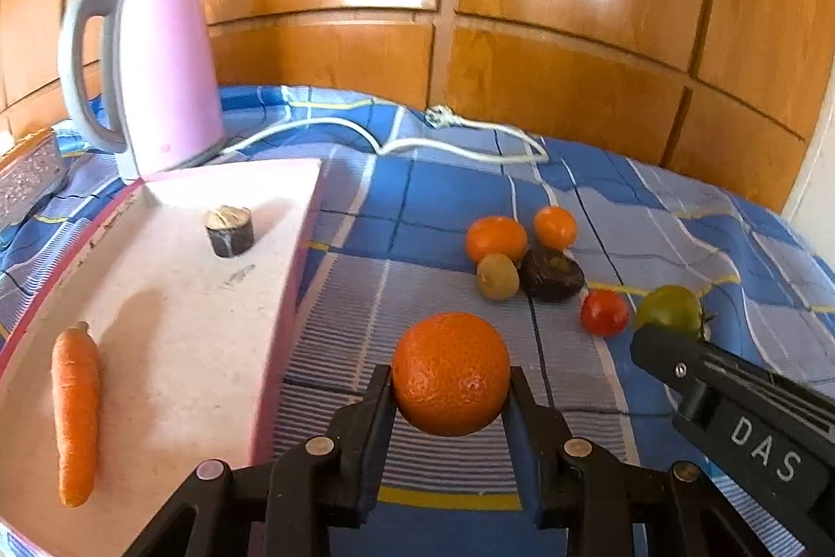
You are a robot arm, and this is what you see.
Query: Where would you grab the pink-edged tray located at (193, 330), its right or left side, to pull it in toward the middle of the image?
Result: right
Query: If the orange located at (451, 359) and the pink kettle were towed in a line straight toward the camera, would the pink kettle be in front?
Result: no
Query: Would turning the camera to the left make the pink kettle drift toward the edge of the frame?
Result: no
Query: A robot computes the horizontal offset from the orange located at (451, 359) to the pink kettle in image pixels, with x increasing rightward. Is that offset positive or negative?
Result: negative
Query: Rotating the picture 90 degrees counterclockwise, which would sit farther left, the pink kettle or the orange located at (451, 359)?
Result: the pink kettle
Query: Towing the pink kettle and the orange located at (451, 359) away from the lens together, is the orange located at (451, 359) the trailing one?
Result: yes
